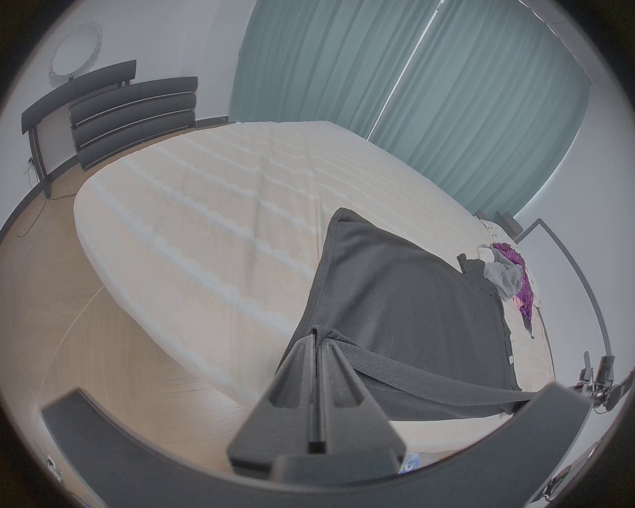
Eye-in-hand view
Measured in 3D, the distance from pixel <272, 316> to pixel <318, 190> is 0.27 m.
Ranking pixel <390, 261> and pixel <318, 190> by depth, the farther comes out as pixel <318, 190>.
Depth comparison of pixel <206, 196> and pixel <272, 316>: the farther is pixel <206, 196>.
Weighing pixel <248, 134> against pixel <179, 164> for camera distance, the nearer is pixel <179, 164>.
